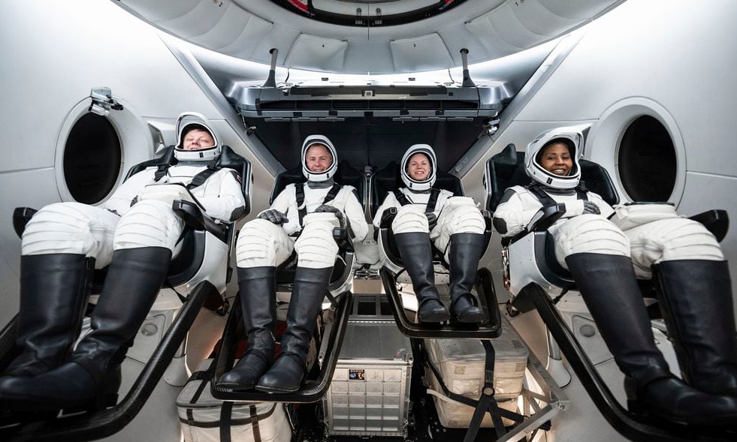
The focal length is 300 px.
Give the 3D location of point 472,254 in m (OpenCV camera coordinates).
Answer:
(0.53, 0.17, 1.55)

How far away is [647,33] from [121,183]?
3553mm

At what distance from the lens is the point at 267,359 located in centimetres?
129

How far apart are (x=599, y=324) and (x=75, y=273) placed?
1.98 m

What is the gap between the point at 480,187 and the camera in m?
3.01

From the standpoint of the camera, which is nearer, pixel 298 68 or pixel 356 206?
pixel 356 206

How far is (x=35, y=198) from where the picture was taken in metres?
1.49

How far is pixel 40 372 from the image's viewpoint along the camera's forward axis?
1.00 metres

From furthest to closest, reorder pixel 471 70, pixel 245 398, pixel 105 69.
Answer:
pixel 471 70, pixel 105 69, pixel 245 398

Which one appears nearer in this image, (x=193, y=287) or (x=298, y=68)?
(x=193, y=287)

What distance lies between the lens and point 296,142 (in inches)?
125

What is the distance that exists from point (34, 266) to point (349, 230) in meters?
1.31

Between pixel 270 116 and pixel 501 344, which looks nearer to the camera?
pixel 501 344

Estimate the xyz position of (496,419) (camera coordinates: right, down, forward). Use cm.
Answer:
(79, 122, 187)

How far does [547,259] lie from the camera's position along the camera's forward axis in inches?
56.9

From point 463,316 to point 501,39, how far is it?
2105 millimetres

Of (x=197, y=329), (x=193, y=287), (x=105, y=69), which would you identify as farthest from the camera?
(x=197, y=329)

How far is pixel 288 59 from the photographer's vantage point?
8.61 feet

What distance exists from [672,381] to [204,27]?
3.01 m

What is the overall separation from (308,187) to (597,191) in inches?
77.0

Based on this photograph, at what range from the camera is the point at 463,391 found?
2.03m

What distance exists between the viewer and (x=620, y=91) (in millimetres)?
2014

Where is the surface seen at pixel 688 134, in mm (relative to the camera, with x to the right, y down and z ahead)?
(1642, -444, 1563)
